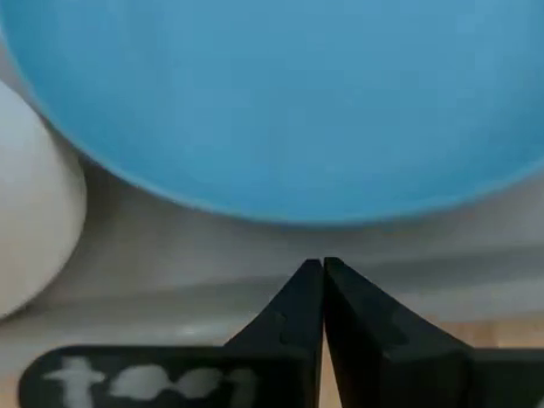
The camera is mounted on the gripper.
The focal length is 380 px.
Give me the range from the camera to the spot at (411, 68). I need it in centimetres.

I'd say 15.2 cm.

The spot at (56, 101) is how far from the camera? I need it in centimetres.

Around 12.6 cm.

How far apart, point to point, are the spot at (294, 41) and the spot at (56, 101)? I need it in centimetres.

The distance is about 9.4 cm.

